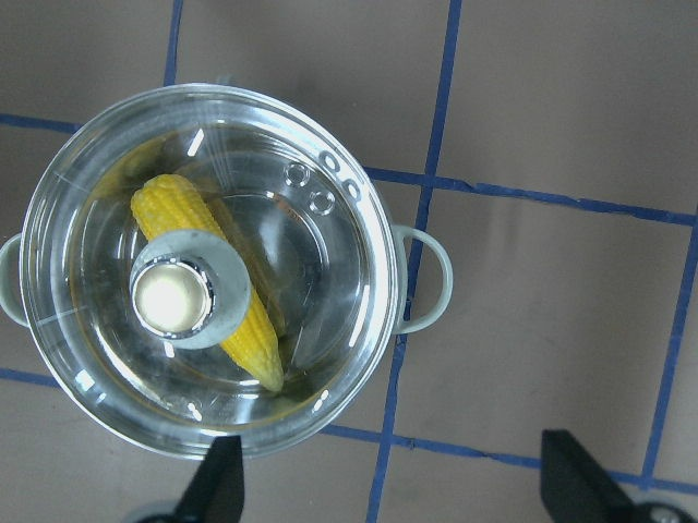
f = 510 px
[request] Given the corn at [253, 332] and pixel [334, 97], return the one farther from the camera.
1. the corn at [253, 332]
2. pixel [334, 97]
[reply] 2
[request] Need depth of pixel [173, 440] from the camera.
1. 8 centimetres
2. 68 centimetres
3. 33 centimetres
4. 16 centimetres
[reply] 3
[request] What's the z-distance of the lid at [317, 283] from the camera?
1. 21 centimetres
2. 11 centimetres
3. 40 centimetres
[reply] 3
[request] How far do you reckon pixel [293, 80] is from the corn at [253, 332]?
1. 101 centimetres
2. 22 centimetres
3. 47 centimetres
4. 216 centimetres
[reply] 2
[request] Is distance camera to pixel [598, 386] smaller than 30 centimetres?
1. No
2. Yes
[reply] 1
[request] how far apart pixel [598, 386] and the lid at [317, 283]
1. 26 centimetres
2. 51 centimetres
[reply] 1
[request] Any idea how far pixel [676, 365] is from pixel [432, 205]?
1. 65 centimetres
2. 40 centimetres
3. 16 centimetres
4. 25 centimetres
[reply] 4
